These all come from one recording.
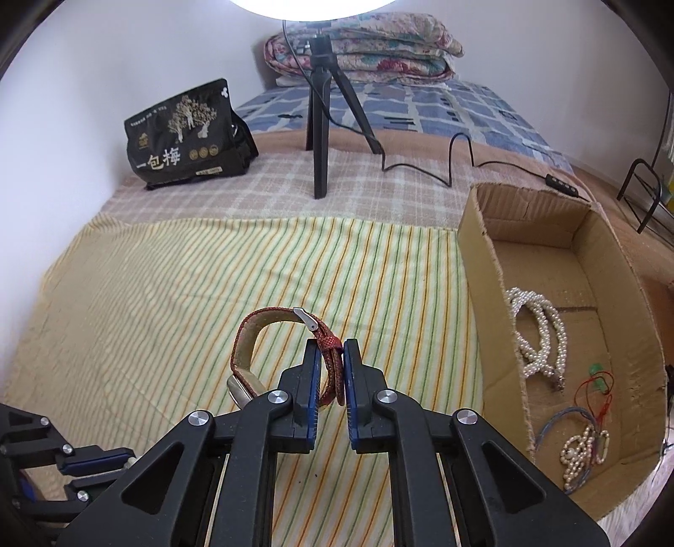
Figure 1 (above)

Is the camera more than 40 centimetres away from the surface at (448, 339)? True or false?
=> false
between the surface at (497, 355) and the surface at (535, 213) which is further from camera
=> Comparing the surface at (497, 355) with the surface at (535, 213), the object at greater depth is the surface at (535, 213).
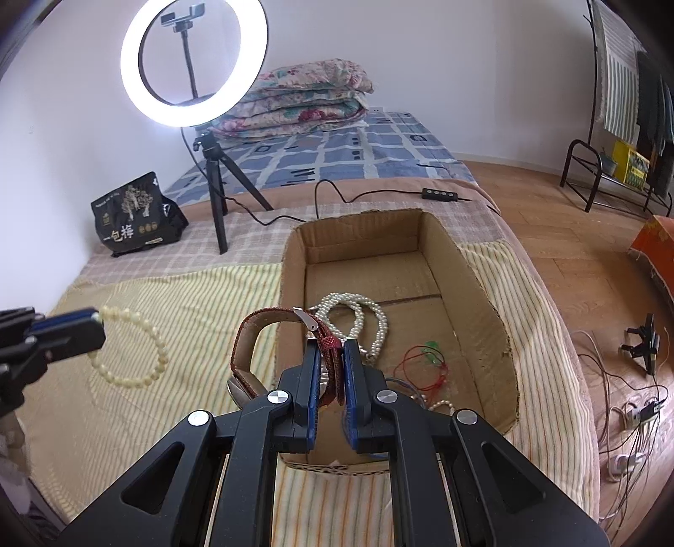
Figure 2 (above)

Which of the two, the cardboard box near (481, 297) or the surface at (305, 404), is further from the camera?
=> Of the pair the cardboard box near (481, 297) and the surface at (305, 404), the one farther out is the cardboard box near (481, 297).
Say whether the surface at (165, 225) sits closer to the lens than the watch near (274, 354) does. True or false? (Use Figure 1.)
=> false
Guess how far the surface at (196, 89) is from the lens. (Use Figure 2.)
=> The estimated depth of the surface at (196, 89) from the camera is 26.5 centimetres.
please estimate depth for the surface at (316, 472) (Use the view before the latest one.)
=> Seen from the camera, the surface at (316, 472) lies at a depth of 12.7 centimetres.
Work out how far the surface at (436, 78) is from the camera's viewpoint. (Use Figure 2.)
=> The surface at (436, 78) has a depth from the camera of 105.1 centimetres.
